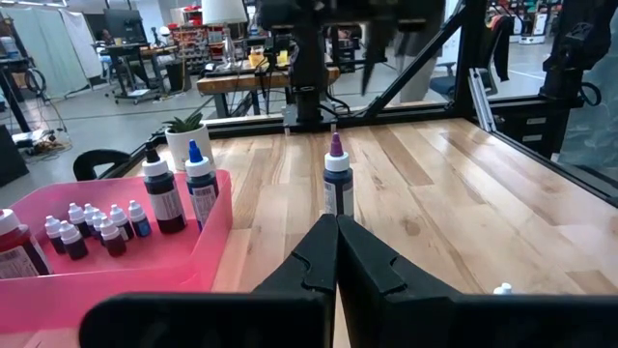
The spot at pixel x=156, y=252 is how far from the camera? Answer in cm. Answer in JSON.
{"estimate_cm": 38.2}
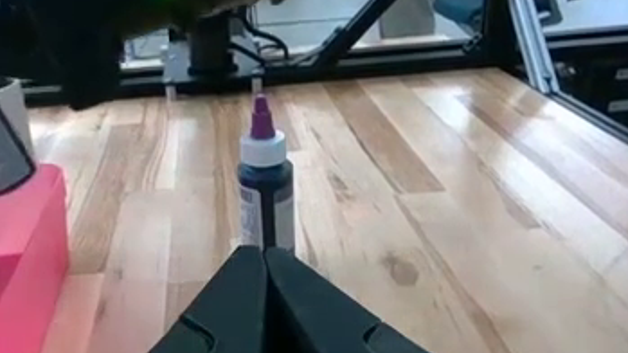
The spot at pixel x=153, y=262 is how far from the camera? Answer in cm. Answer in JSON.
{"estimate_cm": 41.1}
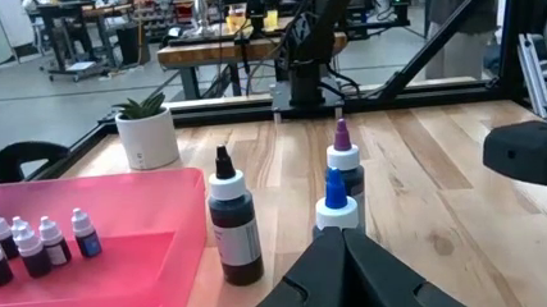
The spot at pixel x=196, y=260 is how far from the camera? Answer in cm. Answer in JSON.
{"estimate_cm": 37.3}
